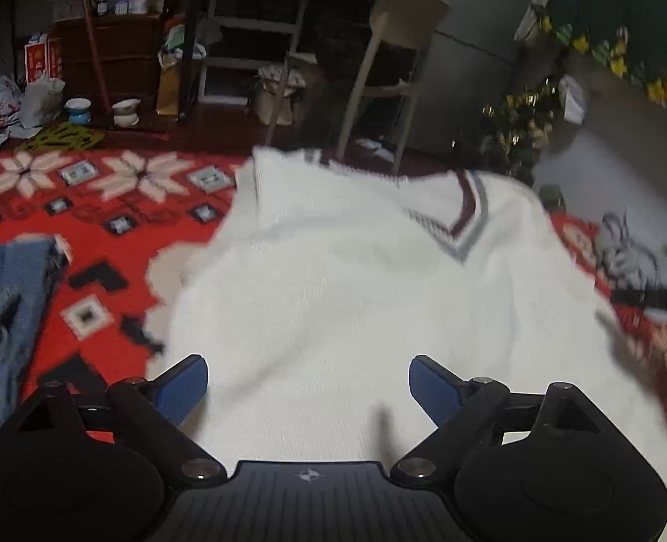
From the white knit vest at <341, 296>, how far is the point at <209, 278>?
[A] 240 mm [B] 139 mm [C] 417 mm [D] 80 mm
D
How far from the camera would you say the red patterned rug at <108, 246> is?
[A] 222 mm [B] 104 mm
A
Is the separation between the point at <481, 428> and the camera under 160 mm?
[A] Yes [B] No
A
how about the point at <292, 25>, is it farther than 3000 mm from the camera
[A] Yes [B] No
B
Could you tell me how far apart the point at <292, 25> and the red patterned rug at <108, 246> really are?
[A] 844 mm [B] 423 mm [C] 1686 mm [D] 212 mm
C
